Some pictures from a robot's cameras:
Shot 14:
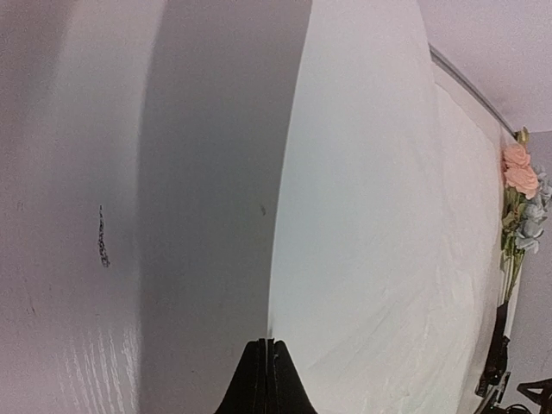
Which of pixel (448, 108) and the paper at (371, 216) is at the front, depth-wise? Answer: the paper at (371, 216)
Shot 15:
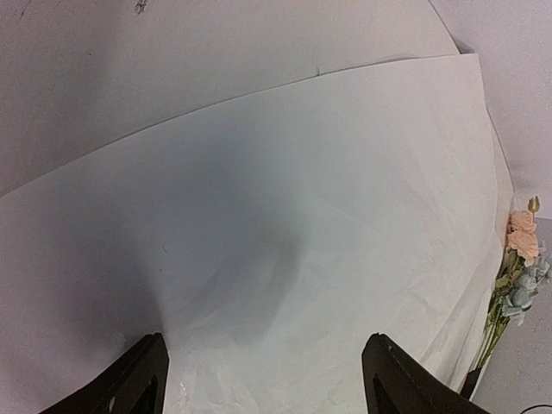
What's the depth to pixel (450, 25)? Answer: Looks like 248 millimeters.
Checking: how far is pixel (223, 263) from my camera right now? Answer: The camera is 109 millimeters from pixel (223, 263).
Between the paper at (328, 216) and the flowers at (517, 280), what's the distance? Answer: About 564 millimeters.
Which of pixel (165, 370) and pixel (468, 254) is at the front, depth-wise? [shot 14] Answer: Pixel (165, 370), by the look of it.
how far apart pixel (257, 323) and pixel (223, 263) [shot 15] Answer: It's about 33 millimeters.
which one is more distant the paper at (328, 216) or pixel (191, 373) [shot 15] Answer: The paper at (328, 216) is the more distant one.
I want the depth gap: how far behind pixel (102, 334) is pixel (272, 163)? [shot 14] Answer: Around 50 millimeters deeper.
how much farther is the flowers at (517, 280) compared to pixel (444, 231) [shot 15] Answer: Around 198 millimeters, I think.
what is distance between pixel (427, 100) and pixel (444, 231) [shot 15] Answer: That's roughly 112 millimeters.
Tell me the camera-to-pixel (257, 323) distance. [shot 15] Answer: Roughly 119 millimeters from the viewpoint.
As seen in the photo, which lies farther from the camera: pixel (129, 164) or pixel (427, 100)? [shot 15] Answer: pixel (427, 100)
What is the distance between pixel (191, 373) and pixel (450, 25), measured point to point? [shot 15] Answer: 389 millimeters
